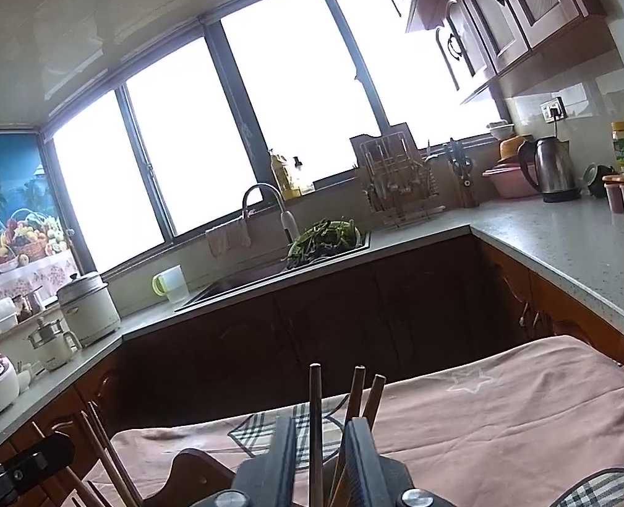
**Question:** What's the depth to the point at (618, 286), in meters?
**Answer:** 0.414 m.

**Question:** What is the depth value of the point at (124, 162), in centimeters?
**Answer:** 212.9 cm or so.

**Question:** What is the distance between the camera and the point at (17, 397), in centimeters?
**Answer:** Approximately 102.1 cm.

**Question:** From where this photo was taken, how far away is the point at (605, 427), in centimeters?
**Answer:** The point at (605, 427) sits about 25.2 cm away.

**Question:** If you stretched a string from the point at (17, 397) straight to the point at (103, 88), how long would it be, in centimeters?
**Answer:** It's about 187.4 cm.

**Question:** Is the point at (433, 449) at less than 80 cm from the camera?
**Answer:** Yes.

